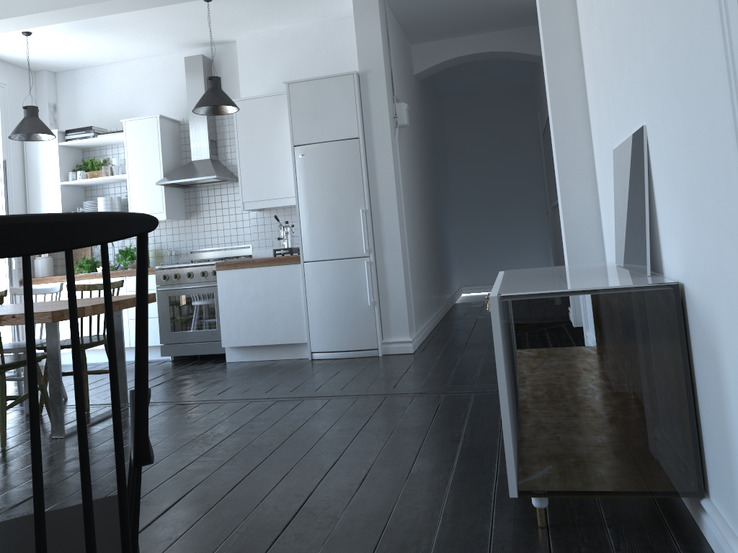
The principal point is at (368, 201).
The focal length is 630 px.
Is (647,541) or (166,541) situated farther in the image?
(166,541)

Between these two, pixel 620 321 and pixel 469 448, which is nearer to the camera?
pixel 469 448

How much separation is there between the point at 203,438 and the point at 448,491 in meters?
1.50

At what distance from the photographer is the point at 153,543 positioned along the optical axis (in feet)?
6.94

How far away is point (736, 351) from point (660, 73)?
2.72 ft

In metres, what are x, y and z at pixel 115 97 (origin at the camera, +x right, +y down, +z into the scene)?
(-2.71, -1.11, 6.80)

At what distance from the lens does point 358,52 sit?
5.40 metres

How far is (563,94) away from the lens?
3576 millimetres

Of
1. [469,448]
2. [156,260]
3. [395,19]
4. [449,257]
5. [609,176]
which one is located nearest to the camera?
[469,448]

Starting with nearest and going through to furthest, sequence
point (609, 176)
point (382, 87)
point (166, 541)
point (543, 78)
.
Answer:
point (166, 541), point (609, 176), point (382, 87), point (543, 78)

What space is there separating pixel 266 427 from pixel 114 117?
455cm

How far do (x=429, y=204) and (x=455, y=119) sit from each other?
3141mm

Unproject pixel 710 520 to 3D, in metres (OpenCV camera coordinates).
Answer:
(0.96, 0.90, 1.78)

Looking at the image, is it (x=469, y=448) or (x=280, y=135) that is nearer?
(x=469, y=448)

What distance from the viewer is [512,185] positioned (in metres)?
9.77

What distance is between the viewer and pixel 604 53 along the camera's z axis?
2.81 metres

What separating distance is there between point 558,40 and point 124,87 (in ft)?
16.0

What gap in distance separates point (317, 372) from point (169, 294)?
73.5 inches

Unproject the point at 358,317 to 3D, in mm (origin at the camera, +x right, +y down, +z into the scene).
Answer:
(-86, 962, 5212)

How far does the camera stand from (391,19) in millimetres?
5984

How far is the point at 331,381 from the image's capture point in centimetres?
437

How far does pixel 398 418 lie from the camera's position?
131 inches

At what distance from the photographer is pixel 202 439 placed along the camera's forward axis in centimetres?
327
